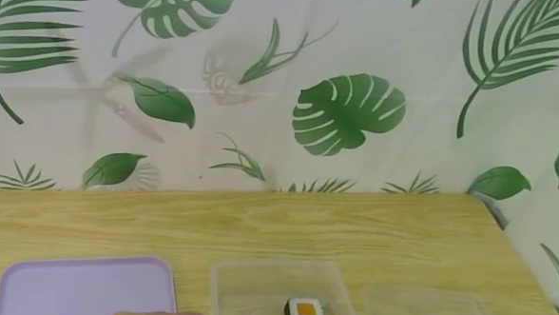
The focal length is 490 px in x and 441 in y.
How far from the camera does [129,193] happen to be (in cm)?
71.2

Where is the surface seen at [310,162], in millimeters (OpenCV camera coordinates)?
(42, 10, 744)

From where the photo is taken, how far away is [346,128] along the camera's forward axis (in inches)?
27.51

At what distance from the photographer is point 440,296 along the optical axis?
0.675 metres

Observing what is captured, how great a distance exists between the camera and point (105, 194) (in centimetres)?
70.2

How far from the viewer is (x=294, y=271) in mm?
645

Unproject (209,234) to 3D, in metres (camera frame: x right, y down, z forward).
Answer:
(-0.095, 0.119, 0.675)

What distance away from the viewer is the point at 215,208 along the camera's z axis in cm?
72.1

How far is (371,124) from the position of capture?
2.290ft

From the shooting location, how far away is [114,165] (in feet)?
2.241

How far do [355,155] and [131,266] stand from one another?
0.359 metres

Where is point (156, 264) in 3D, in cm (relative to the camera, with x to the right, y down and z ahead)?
(-15.4, 15.2, 60.5)

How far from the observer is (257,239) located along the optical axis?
0.688m

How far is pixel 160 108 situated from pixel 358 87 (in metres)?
0.245

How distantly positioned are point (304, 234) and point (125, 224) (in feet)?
0.834

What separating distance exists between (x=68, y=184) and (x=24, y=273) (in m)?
0.182
